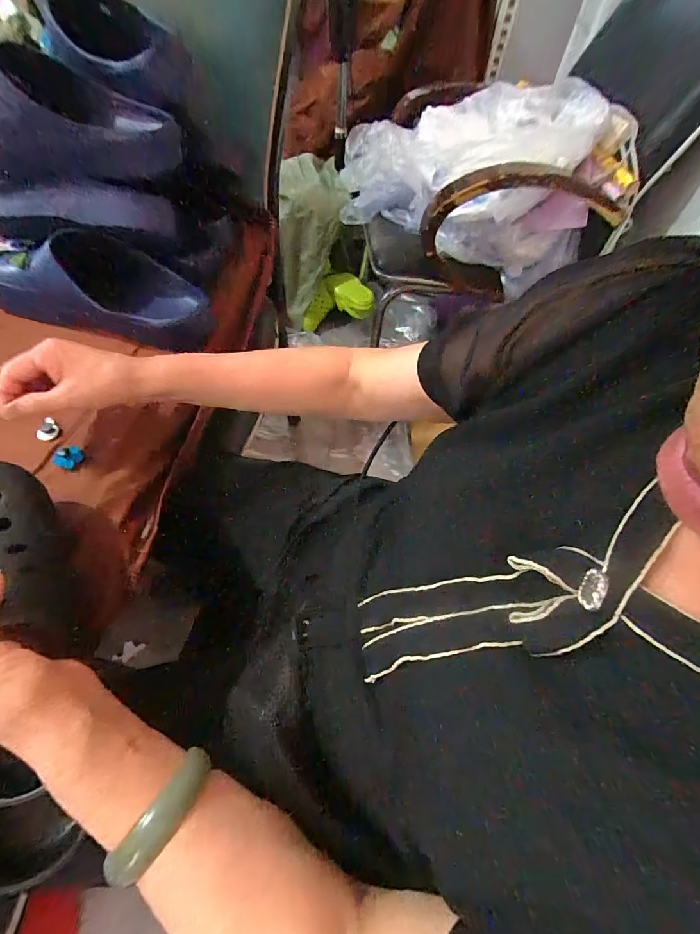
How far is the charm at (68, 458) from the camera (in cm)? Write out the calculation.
Edges: (51, 458), (85, 458)
Physical span ≈ 3.4 cm
Span in the image = 85 − 51 = 34 px
Focal length ≈ 390 px
Distance = focal length × physical span ÷ span in the image = 390 × 3.4 ÷ 34 = 39.0 cm
